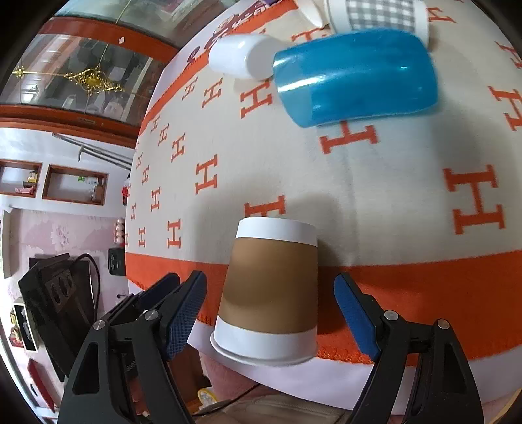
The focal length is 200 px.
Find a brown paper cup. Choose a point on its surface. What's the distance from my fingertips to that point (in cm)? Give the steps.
Where the fingertips would meet: pixel (271, 279), depth ≈ 12.9 cm
Brown paper cup: pixel (267, 315), depth ≈ 10.1 cm
Ahead = object depth - fingertip depth = 10.1 - 12.9 = -2.8 cm
Right of the fingertips ≈ -0.2 cm
Down from the fingertips ≈ 1.3 cm
Straight-line distance = √(ahead² + right² + down²) = √((-2.8)² + (-0.2)² + 1.3²) = 3.1 cm
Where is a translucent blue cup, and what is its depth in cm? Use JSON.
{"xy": [379, 71], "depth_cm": 7.8}
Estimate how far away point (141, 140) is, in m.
0.50
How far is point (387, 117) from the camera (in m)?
0.12
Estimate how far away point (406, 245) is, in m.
0.11
